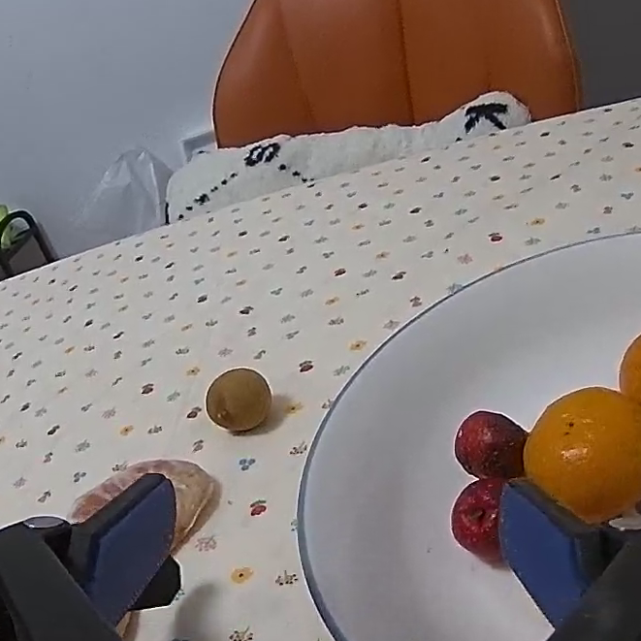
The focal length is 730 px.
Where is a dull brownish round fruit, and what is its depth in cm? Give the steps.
Location: (241, 394)
Opposite edges: (216, 377), (262, 423)
Apparent span = √((262 - 216)² + (423 - 377)²) = 65 px
Actual span ≈ 2.7 cm
Distance = focal length × actual span / apparent span = 730 × 2.7 / 65 = 30.3 cm
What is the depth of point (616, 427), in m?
0.186
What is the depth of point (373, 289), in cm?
37.2
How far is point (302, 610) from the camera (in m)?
0.216
